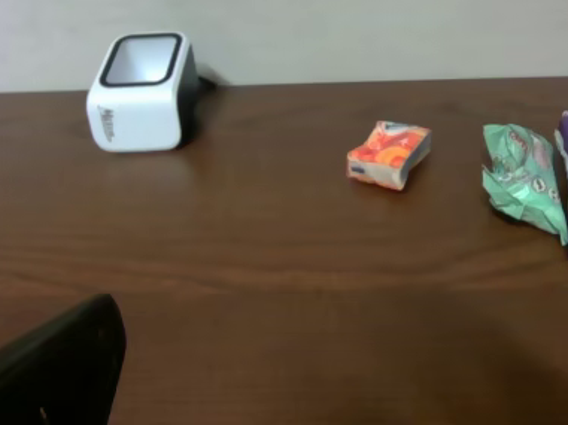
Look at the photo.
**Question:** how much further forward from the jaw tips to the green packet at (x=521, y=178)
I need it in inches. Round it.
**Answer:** about 10 in

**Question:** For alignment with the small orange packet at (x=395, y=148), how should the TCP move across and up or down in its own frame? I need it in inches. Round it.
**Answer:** right: 1 in and down: 4 in

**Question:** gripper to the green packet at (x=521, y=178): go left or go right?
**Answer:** right

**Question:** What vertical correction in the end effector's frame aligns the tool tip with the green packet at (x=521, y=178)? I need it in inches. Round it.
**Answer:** down: 4 in

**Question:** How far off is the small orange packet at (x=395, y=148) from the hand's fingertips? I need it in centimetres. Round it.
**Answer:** about 32 cm

